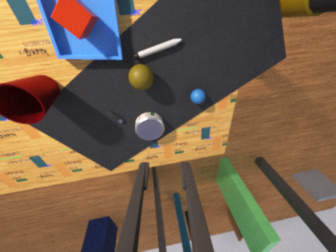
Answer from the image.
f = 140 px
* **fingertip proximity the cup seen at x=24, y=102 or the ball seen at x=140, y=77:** The ball.
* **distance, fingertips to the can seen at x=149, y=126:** 11.6 inches.
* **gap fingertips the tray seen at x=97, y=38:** 12.4 inches.
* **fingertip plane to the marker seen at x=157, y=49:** 11.1 inches.
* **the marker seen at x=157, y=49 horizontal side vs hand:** Left.
